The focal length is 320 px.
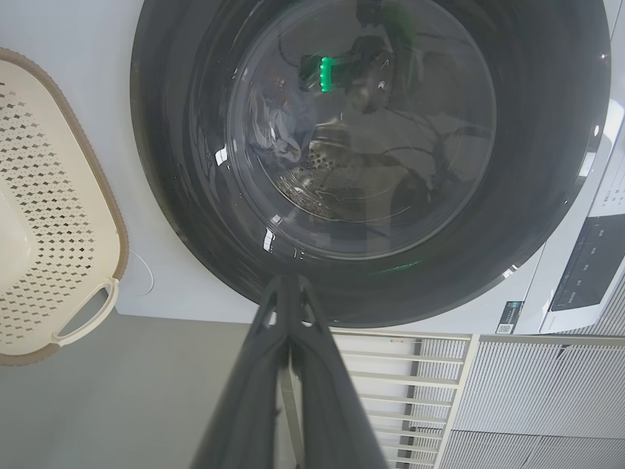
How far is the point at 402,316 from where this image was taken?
413mm

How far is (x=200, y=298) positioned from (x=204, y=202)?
209 millimetres

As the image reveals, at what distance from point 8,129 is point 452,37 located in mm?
517

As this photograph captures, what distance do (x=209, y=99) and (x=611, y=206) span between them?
45.6cm

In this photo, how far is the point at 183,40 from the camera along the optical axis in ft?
0.976

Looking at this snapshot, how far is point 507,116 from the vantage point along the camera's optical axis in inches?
12.53

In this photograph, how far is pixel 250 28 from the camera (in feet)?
1.025

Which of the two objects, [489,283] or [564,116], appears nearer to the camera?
[564,116]

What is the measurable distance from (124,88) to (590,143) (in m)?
0.489

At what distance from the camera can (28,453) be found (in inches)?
16.38

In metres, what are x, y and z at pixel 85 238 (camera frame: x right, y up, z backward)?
(-0.325, -0.006, -0.437)

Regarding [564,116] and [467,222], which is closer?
[564,116]

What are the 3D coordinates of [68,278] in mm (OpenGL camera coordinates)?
(-335, -61, -418)

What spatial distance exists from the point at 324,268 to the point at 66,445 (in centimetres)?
50.3

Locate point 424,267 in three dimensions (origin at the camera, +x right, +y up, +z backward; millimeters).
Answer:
(138, -41, -402)

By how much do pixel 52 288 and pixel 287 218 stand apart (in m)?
0.327

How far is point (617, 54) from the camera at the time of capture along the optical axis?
11.34 inches

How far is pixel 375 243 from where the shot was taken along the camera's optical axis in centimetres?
42.3

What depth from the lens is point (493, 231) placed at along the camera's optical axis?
0.365 m

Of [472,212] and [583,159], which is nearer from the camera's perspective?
[583,159]

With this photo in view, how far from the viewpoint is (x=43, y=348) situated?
323 millimetres
